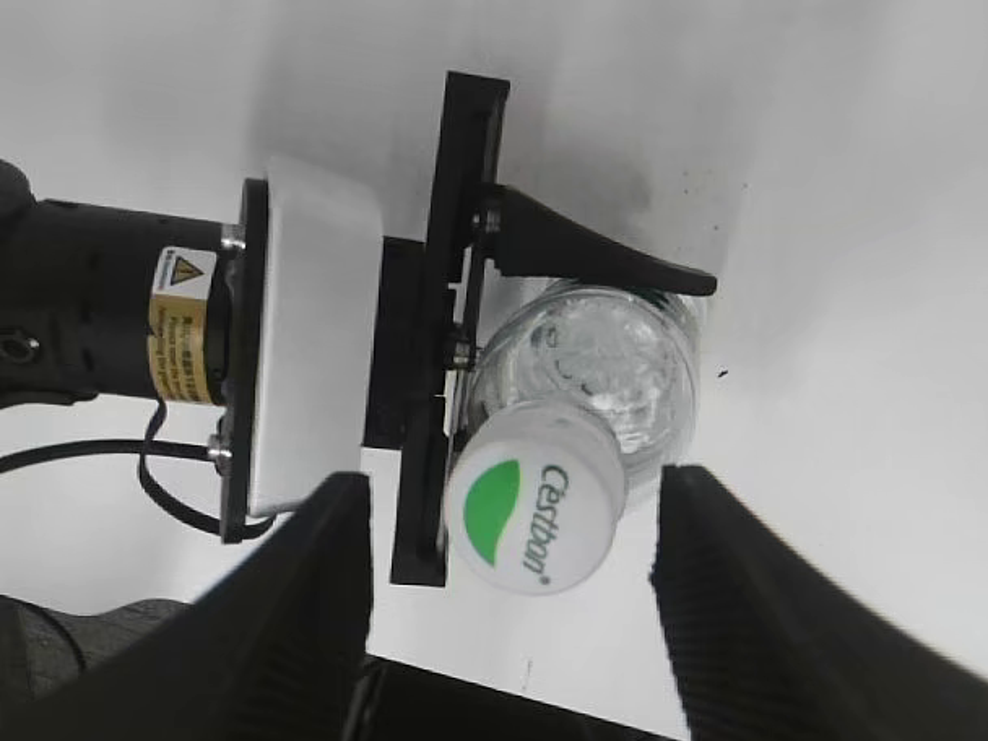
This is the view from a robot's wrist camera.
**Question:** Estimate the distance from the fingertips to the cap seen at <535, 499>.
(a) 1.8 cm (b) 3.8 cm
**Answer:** a

